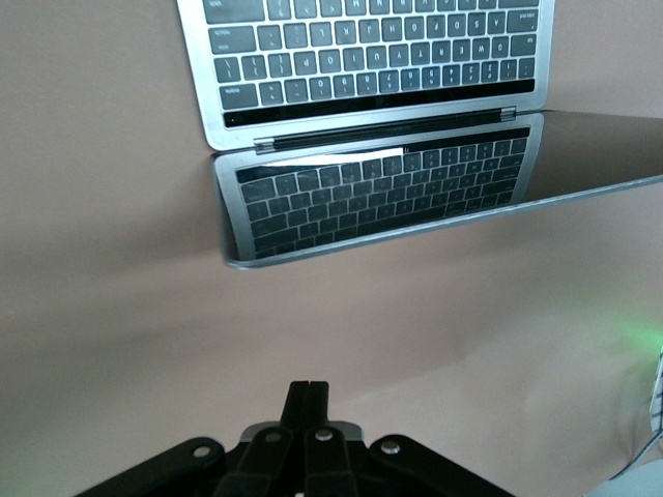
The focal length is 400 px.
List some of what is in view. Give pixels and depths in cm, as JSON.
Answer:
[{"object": "screen", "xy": [413, 197], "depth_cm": 25.5}]

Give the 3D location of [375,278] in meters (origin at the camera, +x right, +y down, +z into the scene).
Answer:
(0.039, 0.024, 0.383)

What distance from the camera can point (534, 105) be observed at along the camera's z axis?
0.37 meters

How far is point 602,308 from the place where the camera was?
496 millimetres

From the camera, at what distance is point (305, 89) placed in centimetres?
30.4

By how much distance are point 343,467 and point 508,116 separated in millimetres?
355

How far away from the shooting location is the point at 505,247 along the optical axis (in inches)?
16.45

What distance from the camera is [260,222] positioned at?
23.7 cm

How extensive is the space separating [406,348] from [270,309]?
0.509ft

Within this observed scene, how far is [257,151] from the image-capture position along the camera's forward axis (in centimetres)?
31.0

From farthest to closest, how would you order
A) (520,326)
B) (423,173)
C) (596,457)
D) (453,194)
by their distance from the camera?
(596,457) > (520,326) > (423,173) > (453,194)

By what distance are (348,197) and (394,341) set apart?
0.680ft

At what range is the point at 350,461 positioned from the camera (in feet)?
0.36

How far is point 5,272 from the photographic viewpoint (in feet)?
0.95

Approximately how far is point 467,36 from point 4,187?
1.201ft

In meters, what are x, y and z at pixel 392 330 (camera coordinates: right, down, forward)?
(0.058, 0.079, 0.410)

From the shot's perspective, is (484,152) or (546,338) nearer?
(484,152)

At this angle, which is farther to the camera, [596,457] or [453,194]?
[596,457]
